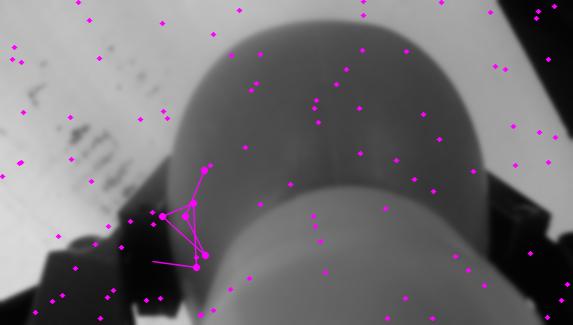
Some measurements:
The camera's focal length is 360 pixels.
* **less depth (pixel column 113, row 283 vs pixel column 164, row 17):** Pixel column 113, row 283.
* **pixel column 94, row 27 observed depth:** 19.5 centimeters.
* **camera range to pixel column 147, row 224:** 9.1 centimeters.
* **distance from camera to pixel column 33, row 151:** 21.6 centimeters.
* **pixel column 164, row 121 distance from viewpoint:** 21.1 centimeters.
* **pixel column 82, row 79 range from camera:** 20.4 centimeters.
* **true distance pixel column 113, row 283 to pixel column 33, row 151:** 19.0 centimeters.
